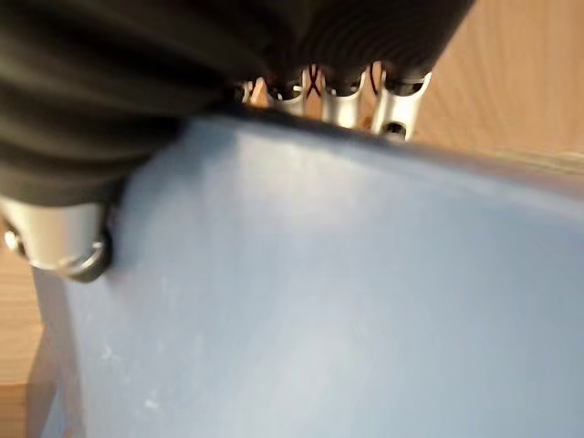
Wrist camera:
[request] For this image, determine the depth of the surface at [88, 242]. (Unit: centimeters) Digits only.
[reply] 9.1
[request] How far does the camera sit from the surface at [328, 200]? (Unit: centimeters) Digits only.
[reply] 6.1
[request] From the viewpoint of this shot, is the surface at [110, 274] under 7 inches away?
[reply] Yes
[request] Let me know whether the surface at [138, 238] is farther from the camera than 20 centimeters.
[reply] No
